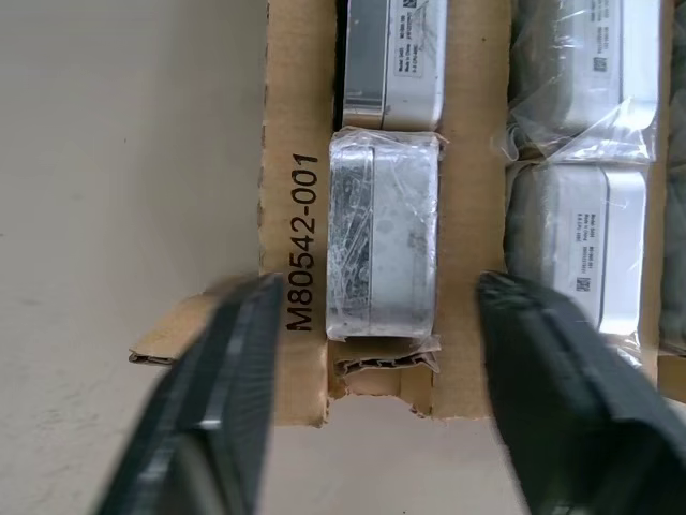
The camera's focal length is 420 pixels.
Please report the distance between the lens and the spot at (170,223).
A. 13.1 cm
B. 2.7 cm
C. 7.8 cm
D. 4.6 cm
A
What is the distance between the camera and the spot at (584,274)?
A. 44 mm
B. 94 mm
B
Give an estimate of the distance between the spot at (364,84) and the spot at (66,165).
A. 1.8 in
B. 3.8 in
B
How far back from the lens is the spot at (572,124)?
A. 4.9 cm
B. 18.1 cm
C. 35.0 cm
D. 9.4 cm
D
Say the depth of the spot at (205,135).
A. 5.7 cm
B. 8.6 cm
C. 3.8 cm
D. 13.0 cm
D
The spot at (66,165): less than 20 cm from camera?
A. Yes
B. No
A
